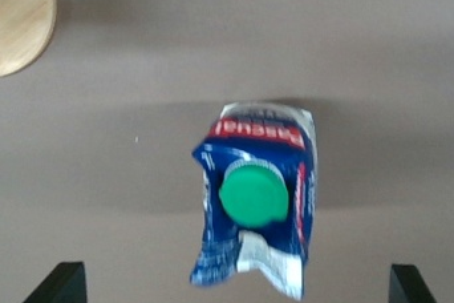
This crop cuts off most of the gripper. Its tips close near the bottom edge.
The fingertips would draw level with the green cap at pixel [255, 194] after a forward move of 0.097 metres.
